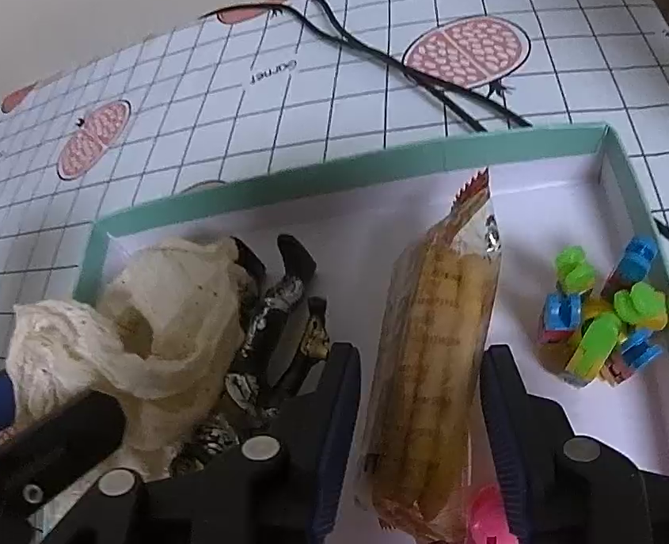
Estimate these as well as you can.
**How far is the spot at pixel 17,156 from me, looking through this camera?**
34.6 centimetres.

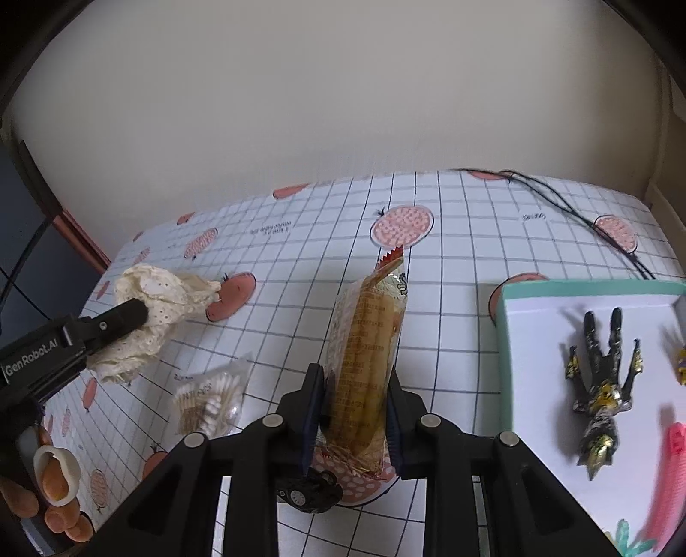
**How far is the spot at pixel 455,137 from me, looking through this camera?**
30.6 centimetres.

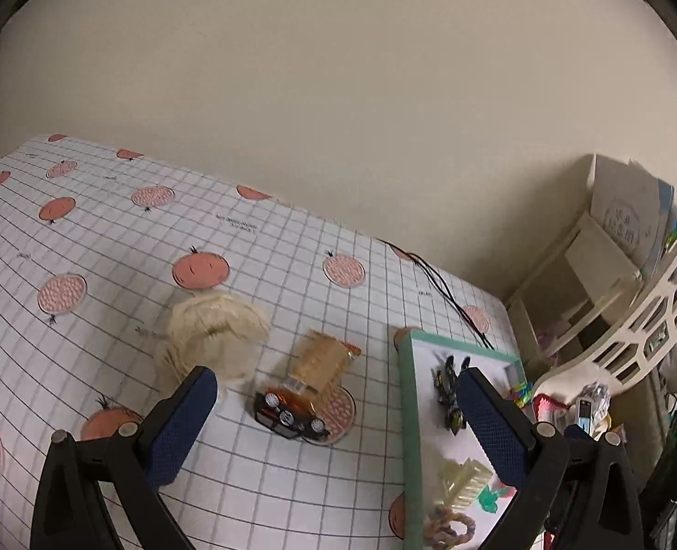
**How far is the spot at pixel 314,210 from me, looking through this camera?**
55.3 centimetres.

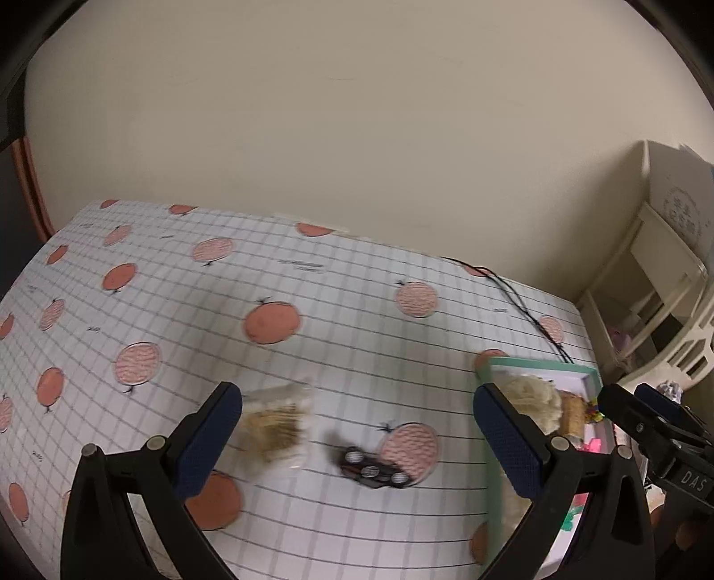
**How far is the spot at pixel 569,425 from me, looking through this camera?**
24.4 centimetres.

